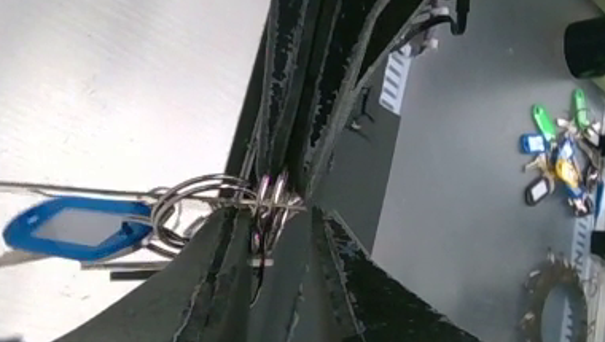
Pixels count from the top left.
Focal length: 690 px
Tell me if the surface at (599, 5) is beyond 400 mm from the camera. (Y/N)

Y.

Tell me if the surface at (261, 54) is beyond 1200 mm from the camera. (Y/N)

N.

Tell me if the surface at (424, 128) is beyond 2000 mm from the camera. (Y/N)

N.

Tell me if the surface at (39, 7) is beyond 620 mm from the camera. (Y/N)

N.

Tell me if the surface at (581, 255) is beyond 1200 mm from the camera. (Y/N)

N.

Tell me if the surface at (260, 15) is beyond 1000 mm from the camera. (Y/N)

N.

